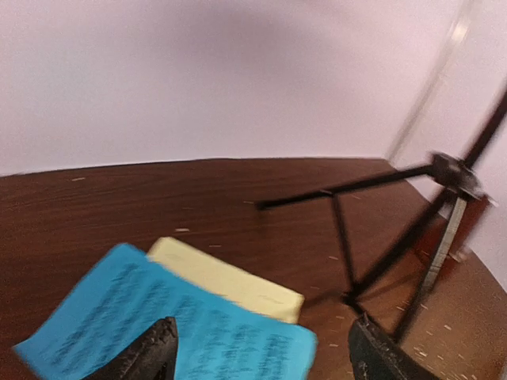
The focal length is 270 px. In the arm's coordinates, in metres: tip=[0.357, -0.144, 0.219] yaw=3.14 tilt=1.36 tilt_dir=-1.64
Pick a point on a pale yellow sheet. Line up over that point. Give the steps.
Pale yellow sheet: at (259, 296)
Going straight down, the gripper lands: below the picture
Gap right in the picture ≈ 0.053 m
Gap up in the picture ≈ 0.143 m
Picture right, in the arm's axes = (cos(yaw), sin(yaw)) = (cos(3.14), sin(3.14)) = (-1.000, 0.002)
Picture up, in the arm's axes = (-sin(yaw), cos(yaw)) = (-0.002, -1.000)
Move = gap right × picture right + gap up × picture up = 0.053 × (-1.000, 0.002) + 0.143 × (-0.002, -1.000) = (-0.053, -0.143) m
New position = tip + move = (0.357, -0.144) + (-0.053, -0.143) = (0.304, -0.287) m
Length of the move = √((-0.053)² + (-0.143)²) = 0.153 m
Already lined up (within 0.02 m)? 0.153 ≥ 0.02, so no
